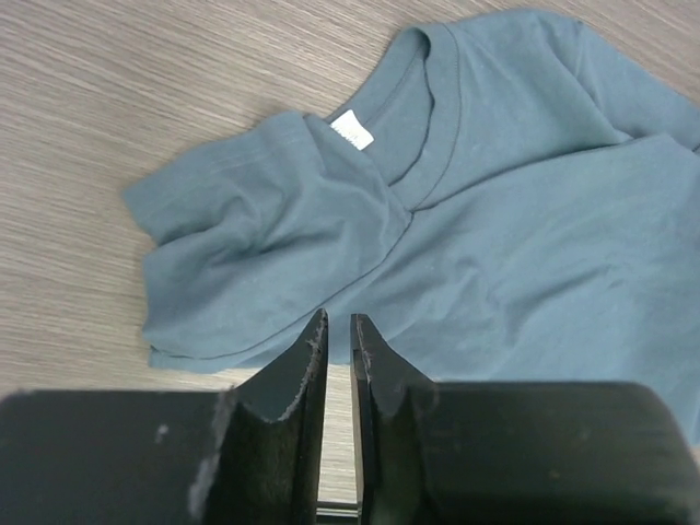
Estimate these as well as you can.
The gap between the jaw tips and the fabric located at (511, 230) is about 26.6 centimetres.
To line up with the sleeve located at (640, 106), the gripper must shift right.
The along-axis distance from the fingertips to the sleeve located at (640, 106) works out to 28.3 centimetres.
